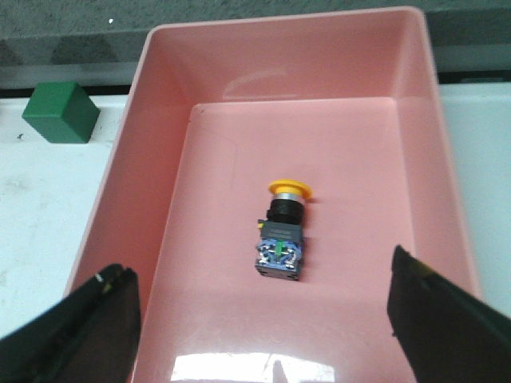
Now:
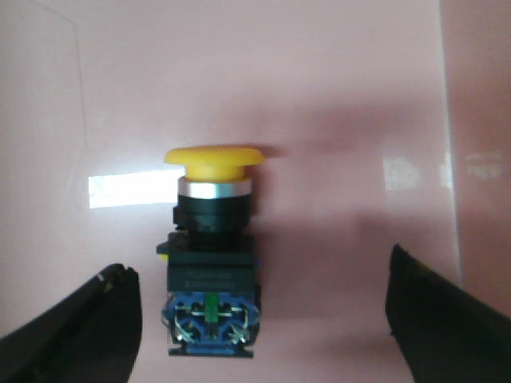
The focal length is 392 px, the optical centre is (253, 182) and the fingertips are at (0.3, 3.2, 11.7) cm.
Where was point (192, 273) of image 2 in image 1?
[272, 230]
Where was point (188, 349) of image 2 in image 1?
[264, 265]
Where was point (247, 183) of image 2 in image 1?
[303, 200]
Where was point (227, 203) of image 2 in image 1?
[292, 202]
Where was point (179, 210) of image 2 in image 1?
[270, 209]
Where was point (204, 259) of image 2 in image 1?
[279, 225]
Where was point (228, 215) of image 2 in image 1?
[293, 207]
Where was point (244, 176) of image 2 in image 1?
[303, 197]
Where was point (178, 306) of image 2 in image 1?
[263, 245]
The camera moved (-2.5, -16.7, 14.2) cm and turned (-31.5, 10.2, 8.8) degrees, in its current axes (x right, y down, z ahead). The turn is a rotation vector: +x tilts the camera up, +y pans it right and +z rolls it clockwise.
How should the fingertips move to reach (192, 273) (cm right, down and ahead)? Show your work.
Match in image 1: (272, 230)
Lens distortion: small
Corrected for the turn = (272, 230) rotated by (31.5, -10.2, -8.8) degrees = (189, 5)
Disparity in y = 5 − 273 = -268 px
Pixels from centre = 5 − 182 = -177 px
Depth = (focal length × move down − pixels from centre × move ahead) ÷ disparity = (392 × (-16.7) − (-177) × 14.2) ÷ (-268) = (-6546.4 − (-2513.4)) ÷ (-268) = -4033 ÷ (-268) = 15.0 cm
Right of the camera = (x − centre x) × depth ÷ focal length = (192 − 253) × 15.0 ÷ 392 = -2.3 cm
Down from the camera = (y − centre y) × depth ÷ focal length = (273 − 182) × 15.0 ÷ 392 = 3.5 cm
Offset = (right, down, depth) − fingertips = (-2.3, 3.5, 15.0) − (0.3, 3.2, 11.7) = (-2.6, 0.3, 3.3) cm
Between the fingers? no
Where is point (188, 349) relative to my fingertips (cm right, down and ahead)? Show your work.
Match in image 1: (264, 265)
Lens distortion: small
Corrected for the turn = (264, 265) rotated by (31.5, -10.2, -8.8) degrees = (187, 46)
Disparity in y = 46 − 349 = -303 px
Pixels from centre = 46 − 182 = -136 px
Depth = (focal length × move down − pixels from centre × move ahead) ÷ disparity = (392 × (-16.7) − (-136) × 14.2) ÷ (-303) = (-6546.4 − (-1931.2)) ÷ (-303) = -4615.2 ÷ (-303) = 15.2 cm
Right of the camera = (x − centre x) × depth ÷ focal length = (188 − 253) × 15.2 ÷ 392 = -2.5 cm
Down from the camera = (y − centre y) × depth ÷ focal length = (349 − 182) × 15.2 ÷ 392 = 6.5 cm
Offset = (right, down, depth) − fingertips = (-2.5, 6.5, 15.2) − (0.3, 3.2, 11.7) = (-2.8, 3.3, 3.5) cm
Between the fingers? no
